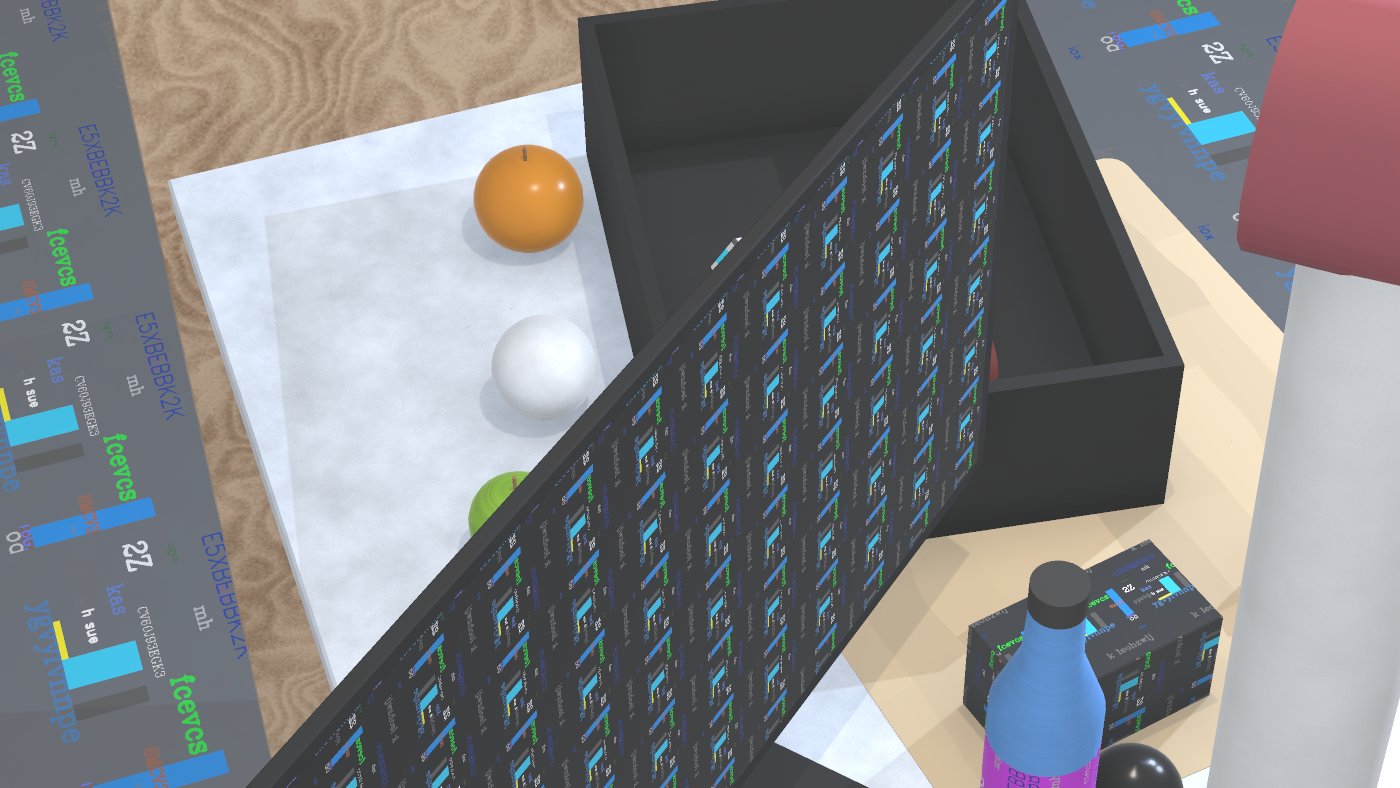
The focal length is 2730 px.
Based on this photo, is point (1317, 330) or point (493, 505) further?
point (493, 505)

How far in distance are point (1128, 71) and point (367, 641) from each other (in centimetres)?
199.3

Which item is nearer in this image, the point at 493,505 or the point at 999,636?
the point at 999,636

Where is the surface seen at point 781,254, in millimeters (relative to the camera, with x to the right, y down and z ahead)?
(36, -62, 1213)

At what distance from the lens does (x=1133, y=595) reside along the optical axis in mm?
1537

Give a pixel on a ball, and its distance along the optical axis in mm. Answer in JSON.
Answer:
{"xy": [543, 367], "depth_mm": 1696}

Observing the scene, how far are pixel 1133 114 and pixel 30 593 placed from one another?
1.431 m

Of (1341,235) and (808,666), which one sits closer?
(1341,235)

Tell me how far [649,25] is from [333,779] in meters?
0.916

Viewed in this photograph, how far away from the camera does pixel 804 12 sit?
1.861m

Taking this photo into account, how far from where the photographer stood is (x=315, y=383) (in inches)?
69.74

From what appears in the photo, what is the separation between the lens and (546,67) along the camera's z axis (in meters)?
2.037

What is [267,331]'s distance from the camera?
1807 millimetres

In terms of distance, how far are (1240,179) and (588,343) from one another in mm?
1694

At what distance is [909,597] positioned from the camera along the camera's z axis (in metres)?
1.632

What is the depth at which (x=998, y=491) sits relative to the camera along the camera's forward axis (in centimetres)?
164.6

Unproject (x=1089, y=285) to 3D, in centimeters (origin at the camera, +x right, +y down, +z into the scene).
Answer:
(24.9, -6.9, 174.7)

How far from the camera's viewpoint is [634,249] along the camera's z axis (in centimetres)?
167.7
